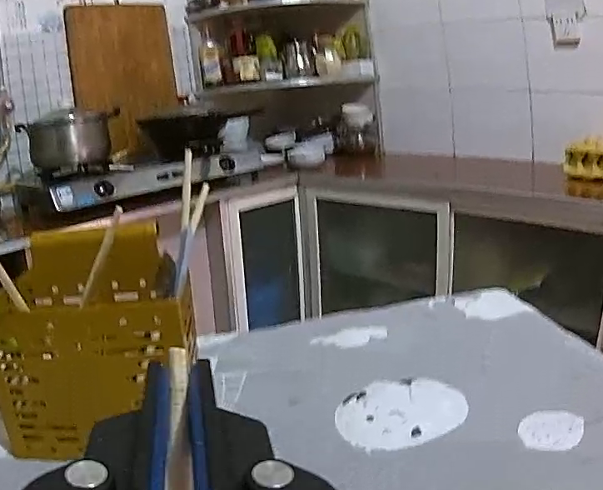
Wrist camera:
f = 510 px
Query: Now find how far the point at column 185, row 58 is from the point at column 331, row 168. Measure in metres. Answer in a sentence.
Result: The distance from the point at column 331, row 168 to the point at column 185, row 58 is 0.78 m.
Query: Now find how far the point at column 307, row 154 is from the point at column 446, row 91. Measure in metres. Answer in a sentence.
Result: The distance from the point at column 446, row 91 to the point at column 307, row 154 is 0.60 m.
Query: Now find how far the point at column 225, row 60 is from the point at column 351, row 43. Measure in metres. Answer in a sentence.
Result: The distance from the point at column 351, row 43 to the point at column 225, row 60 is 0.53 m.
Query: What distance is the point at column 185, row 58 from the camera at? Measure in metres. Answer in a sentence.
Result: By my estimate, the point at column 185, row 58 is 1.98 m from the camera.
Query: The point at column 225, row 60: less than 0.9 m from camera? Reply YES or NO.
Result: NO
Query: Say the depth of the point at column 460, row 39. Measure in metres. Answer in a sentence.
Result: The point at column 460, row 39 appears at a camera distance of 1.75 m.
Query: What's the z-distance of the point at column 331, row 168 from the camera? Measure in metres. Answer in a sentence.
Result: The point at column 331, row 168 is at a depth of 1.77 m.
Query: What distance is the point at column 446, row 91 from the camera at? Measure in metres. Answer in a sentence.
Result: The scene depth at the point at column 446, row 91 is 1.86 m.
